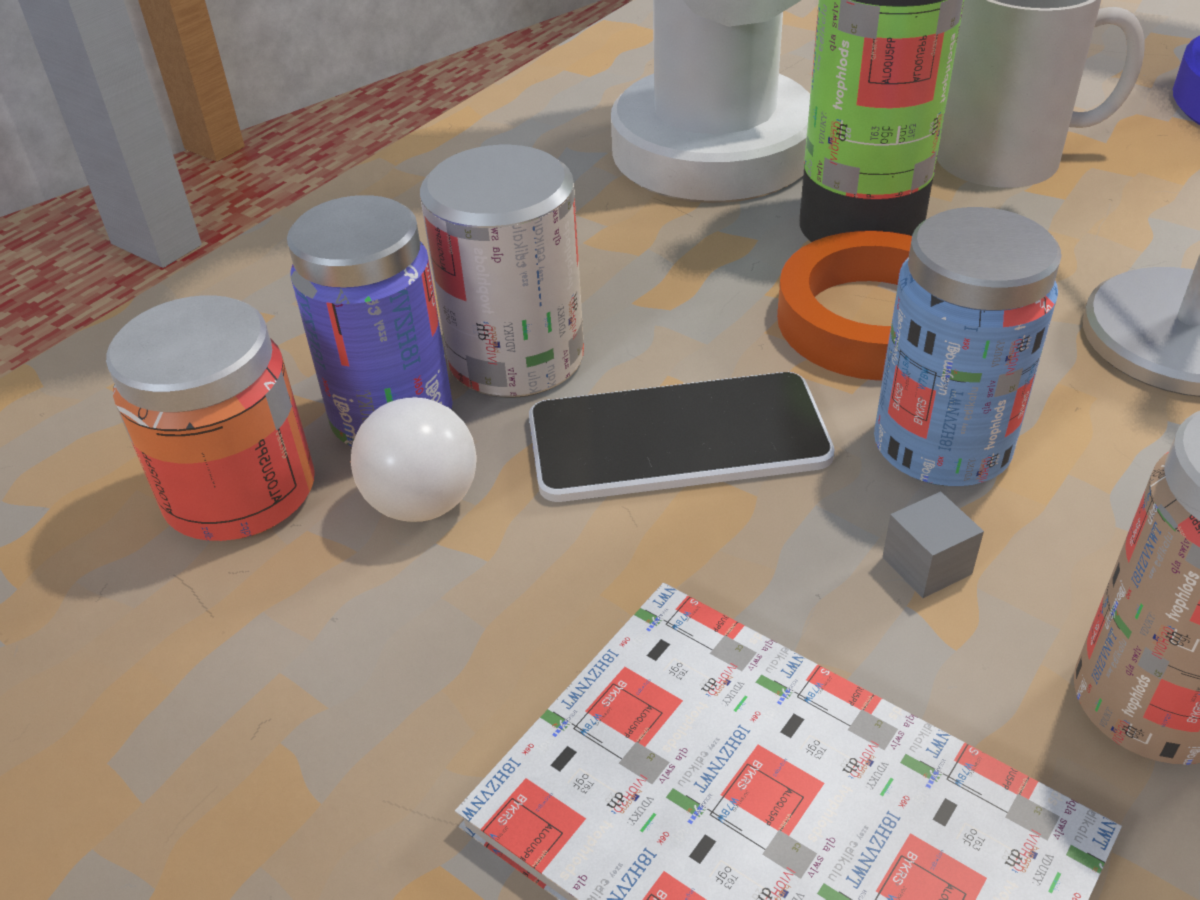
Measured in 3D, the distance from the mug at (1025, 86) to the jar at (367, 308) is 43.1 cm.
A string stretched from the ball at (413, 459) to the block at (932, 544) would measure 22.3 cm.
The distance from the camera to pixel (171, 308) is 50.8 cm.
Of the mug at (1025, 86) and the block at (932, 544), the one in front from the camera's view is the block.
When pixel (797, 179) and pixel (393, 524) are compared by camera distance, the farther is pixel (797, 179).
Taking depth into account, pixel (393, 524) and pixel (997, 46) are 45.5 cm apart.
